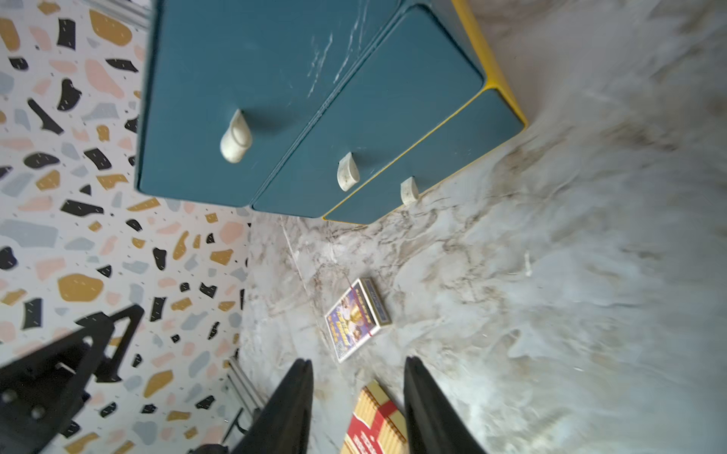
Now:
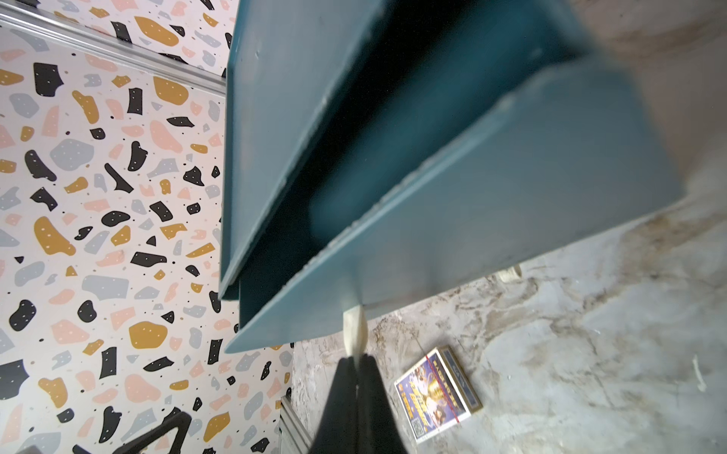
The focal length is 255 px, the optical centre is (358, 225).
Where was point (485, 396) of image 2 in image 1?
[394, 313]
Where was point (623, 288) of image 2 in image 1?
[490, 208]
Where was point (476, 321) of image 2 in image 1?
[392, 252]
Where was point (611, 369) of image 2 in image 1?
[478, 272]
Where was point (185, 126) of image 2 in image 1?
[128, 70]
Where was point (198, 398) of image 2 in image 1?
[138, 355]
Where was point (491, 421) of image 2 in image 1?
[397, 333]
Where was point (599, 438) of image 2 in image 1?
[466, 327]
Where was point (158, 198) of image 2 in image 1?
[94, 144]
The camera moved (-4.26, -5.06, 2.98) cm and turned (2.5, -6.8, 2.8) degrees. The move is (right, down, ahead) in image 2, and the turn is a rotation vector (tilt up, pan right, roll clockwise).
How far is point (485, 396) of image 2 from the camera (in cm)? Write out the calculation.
Match in image 1: (394, 313)
Lens distortion: small, but non-square pixels can throw off triangulation
Depth by eye ~ 23.9 cm
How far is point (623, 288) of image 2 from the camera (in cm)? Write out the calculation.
Match in image 1: (490, 208)
Lens distortion: small
With the camera's turn undone = (490, 208) rotated by (-2.5, 6.8, -2.8) degrees = (530, 211)
Parallax in x = 530 - 623 = -93 px
Pixels from centre = 530 - 358 = 172 px
Depth = (focal length * move right - pixels from centre * move ahead) / parallax = (255 * (-4.26) - 172 * 2.98) / (-93) = (-1086.3 - 512.56) / (-93) = -1598.86 / (-93) = 17.2 cm
